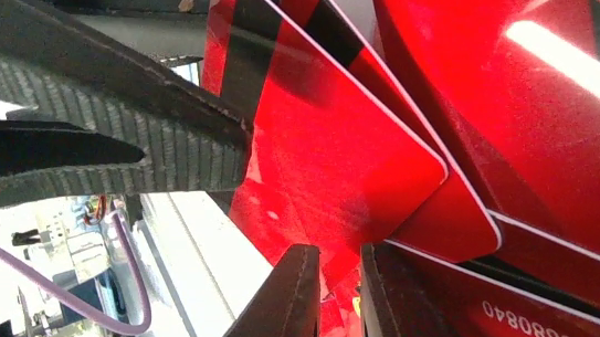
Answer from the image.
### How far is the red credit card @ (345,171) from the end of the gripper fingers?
The red credit card @ (345,171) lies roughly 2.2 centimeters from the fingertips.

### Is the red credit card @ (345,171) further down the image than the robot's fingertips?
No.

